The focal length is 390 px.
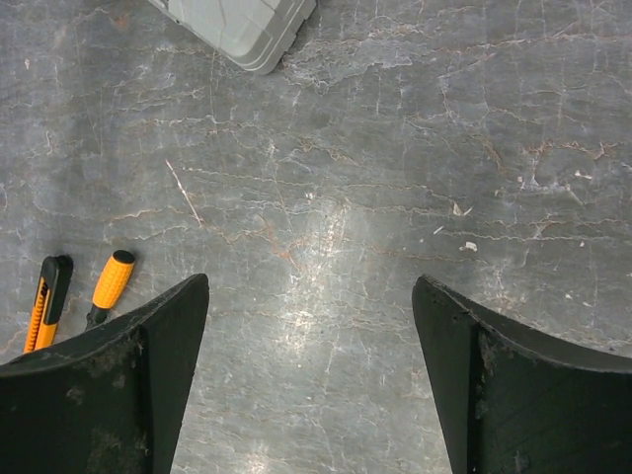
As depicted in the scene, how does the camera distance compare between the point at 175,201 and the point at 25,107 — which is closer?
the point at 175,201

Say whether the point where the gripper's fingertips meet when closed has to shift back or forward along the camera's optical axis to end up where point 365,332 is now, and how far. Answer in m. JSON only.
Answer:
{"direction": "forward", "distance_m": 0.133}

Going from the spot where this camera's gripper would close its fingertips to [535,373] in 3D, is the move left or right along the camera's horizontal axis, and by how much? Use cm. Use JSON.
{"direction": "right", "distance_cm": 4.2}

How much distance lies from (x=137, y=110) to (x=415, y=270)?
275 millimetres

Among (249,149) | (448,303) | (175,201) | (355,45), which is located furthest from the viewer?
(175,201)

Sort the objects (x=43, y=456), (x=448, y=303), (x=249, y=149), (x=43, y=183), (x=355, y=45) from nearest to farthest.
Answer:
(x=43, y=456)
(x=448, y=303)
(x=355, y=45)
(x=249, y=149)
(x=43, y=183)

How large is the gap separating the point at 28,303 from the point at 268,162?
31.4 cm

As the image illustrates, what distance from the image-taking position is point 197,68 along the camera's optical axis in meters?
0.32

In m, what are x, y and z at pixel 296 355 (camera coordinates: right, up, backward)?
(-0.014, -0.092, -0.302)

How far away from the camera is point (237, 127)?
1.014ft

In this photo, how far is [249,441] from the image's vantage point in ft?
1.05

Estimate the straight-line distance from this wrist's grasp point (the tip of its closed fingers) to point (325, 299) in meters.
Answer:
0.14

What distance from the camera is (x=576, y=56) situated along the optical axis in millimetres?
229

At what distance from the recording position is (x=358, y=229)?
0.917 ft

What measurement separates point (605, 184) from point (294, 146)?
20.3 cm

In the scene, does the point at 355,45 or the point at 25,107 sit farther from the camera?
the point at 25,107

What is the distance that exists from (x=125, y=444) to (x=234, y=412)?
26.3 cm

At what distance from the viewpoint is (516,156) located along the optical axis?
0.796 ft

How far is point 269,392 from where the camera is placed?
1.025 ft

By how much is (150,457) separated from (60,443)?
0.124 ft

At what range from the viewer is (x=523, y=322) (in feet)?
0.81

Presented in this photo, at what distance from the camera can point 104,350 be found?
80mm

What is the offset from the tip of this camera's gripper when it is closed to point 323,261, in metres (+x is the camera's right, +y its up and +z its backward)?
(0.009, 0.001, -0.141)

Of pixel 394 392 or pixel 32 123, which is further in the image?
pixel 32 123

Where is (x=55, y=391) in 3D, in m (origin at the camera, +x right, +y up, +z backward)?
(-0.041, -0.024, -0.061)

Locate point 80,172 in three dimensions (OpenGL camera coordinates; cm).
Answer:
(-22.5, 6.4, -37.0)

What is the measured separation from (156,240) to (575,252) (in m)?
0.32
